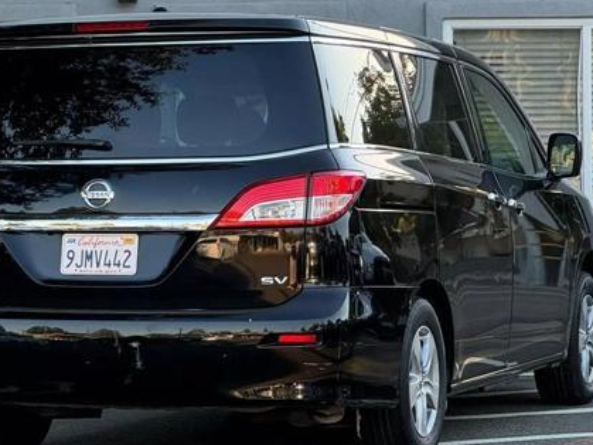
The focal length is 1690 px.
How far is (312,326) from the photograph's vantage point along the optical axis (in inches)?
261

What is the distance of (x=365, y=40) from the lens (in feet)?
24.6

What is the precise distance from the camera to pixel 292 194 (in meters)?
6.67

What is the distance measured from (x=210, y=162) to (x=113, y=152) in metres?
0.43

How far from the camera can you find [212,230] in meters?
6.66

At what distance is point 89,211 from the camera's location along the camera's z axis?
679 centimetres

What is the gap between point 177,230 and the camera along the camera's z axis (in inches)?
264

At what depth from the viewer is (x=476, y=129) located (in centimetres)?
863

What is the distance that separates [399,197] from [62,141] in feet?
4.73

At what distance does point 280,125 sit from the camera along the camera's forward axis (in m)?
6.79

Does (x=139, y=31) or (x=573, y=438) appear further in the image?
(x=573, y=438)

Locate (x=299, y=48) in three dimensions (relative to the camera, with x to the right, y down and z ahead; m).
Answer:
(0.01, -0.71, 6.93)

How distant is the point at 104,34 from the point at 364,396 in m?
1.85

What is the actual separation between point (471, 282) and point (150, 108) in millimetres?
1929

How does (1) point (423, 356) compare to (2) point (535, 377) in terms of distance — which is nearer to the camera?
(1) point (423, 356)

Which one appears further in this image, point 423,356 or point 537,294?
point 537,294

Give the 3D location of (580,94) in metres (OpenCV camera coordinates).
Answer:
(2.19, -0.99, 13.11)

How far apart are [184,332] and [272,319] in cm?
35

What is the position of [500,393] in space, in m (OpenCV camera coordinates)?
(1.27, 1.06, 10.56)

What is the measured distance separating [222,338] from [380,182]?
0.97 meters

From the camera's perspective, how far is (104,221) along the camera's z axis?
6767mm
